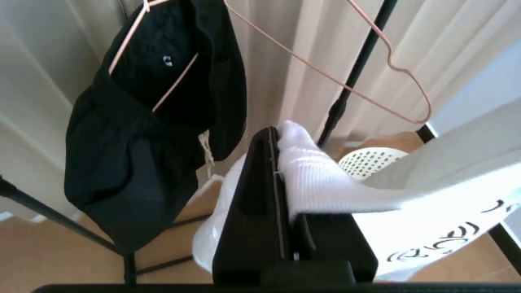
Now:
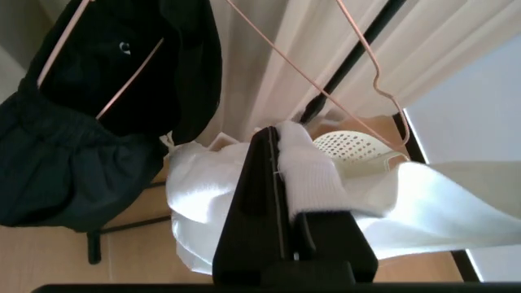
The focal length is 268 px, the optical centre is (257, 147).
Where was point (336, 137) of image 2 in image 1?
[362, 153]
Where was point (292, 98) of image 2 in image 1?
[313, 119]
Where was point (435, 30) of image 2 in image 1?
[441, 35]
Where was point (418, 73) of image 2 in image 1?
[433, 81]
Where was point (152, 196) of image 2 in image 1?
[185, 230]
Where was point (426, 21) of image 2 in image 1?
[431, 26]
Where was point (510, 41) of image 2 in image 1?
out of view
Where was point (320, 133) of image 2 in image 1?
[343, 155]
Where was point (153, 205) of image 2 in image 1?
[187, 239]
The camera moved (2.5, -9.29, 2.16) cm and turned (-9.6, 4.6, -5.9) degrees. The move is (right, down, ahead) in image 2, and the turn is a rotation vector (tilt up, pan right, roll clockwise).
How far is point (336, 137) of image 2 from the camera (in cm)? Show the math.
Match in image 1: (362, 153)
Lens distortion: small
With the camera's turn undone = (362, 153) rotated by (9.6, -4.6, 5.9) degrees = (340, 118)
Shift in y = 118 - 137 = -19 px
Pixels from centre = 118 - 147 = -29 px
Depth = (focal length * move down - pixels from centre * move ahead) / shift = (268 * (-9.29) - (-29) * 2.16) / (-19) = (-2489.72 - (-62.64)) / (-19) = -2427.08 / (-19) = 127.7 cm
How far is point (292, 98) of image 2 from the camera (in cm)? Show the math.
Match in image 1: (313, 119)
Lens distortion: small
With the camera's turn undone = (313, 119) rotated by (9.6, -4.6, 5.9) degrees = (297, 78)
Shift in y = 78 - 98 = -20 px
Pixels from centre = 78 - 147 = -69 px
Depth = (focal length * move down - pixels from centre * move ahead) / shift = (268 * (-9.29) - (-69) * 2.16) / (-20) = (-2489.72 - (-149.04)) / (-20) = -2340.68 / (-20) = 117.0 cm
